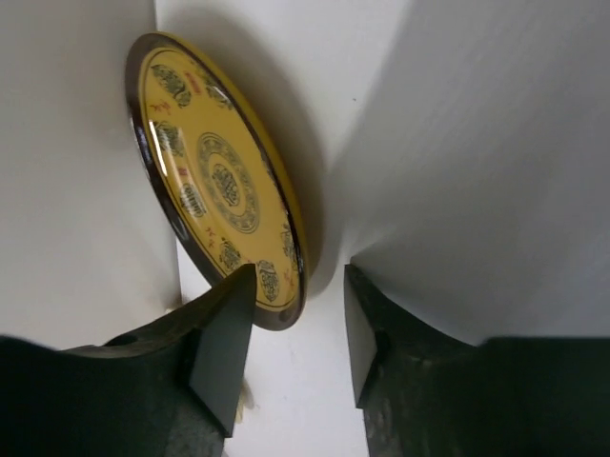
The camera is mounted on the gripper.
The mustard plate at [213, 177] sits 0.199m from the camera.
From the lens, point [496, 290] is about 0.101m away.
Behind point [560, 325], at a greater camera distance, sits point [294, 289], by 0.079m.
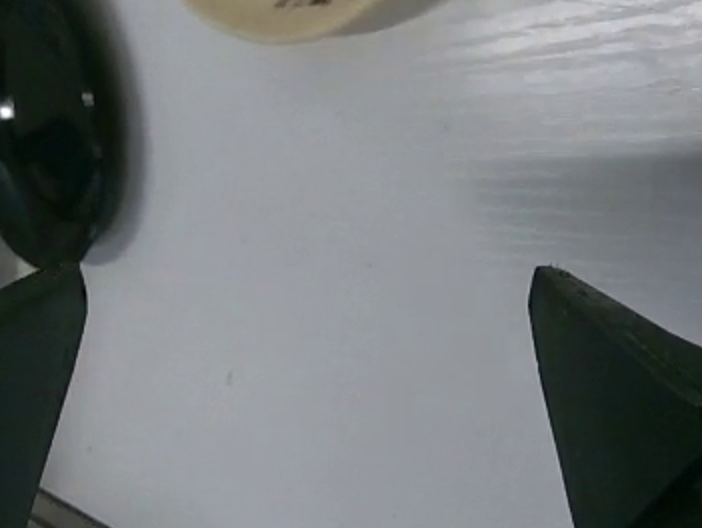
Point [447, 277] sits 0.216m from the camera.
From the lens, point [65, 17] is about 0.297m away.
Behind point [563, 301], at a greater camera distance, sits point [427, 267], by 0.089m.
